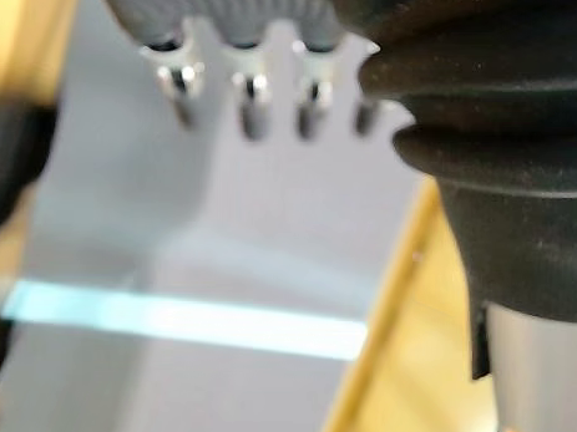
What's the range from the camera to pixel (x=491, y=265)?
9.1 cm.

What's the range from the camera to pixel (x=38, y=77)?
43.1 cm.

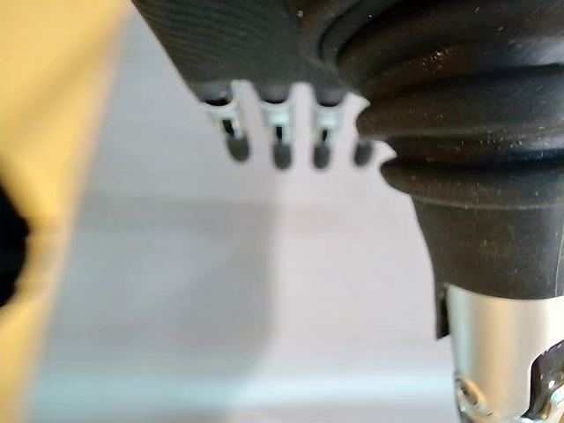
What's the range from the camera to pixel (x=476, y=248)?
7.9 cm.

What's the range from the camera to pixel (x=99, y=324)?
51.5 cm.

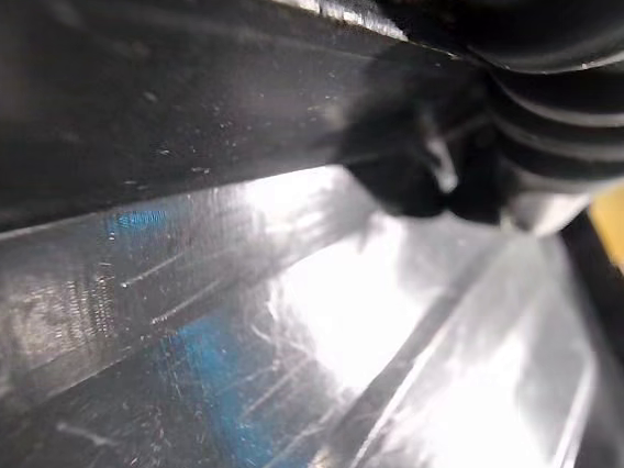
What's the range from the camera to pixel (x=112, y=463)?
5.8 cm.

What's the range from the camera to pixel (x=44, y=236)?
6.3 cm.

